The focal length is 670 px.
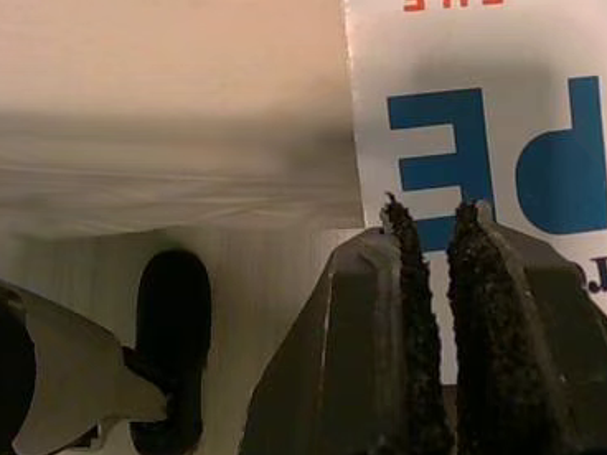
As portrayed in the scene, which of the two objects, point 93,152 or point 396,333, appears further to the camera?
point 93,152

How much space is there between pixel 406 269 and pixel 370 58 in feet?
0.30

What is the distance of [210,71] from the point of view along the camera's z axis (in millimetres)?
206

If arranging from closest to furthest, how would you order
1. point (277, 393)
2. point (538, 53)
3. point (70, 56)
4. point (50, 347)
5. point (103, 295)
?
point (277, 393)
point (538, 53)
point (70, 56)
point (50, 347)
point (103, 295)

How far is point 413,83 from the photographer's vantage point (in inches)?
6.39

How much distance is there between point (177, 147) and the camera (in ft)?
0.75

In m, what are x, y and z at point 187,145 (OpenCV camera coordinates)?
(-0.039, -0.027, 0.226)

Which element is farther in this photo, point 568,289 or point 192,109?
point 192,109

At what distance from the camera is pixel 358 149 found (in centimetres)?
16.6

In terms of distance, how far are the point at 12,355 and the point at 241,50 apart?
8.69 inches

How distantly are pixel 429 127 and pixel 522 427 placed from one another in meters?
0.11

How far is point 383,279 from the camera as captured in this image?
79mm

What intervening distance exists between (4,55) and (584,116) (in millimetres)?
174

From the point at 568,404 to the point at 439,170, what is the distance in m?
0.11

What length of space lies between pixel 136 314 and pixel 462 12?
1.895 ft

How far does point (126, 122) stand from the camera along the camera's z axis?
221mm

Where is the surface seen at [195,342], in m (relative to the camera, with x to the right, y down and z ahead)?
(-0.106, 0.114, 0.683)

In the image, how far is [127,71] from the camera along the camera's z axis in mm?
210

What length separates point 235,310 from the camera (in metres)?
0.66

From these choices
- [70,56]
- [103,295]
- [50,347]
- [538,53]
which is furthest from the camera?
[103,295]

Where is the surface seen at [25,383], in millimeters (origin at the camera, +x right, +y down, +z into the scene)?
(-137, 77, 348)

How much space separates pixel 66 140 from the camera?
0.23 metres

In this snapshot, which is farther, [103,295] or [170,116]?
[103,295]
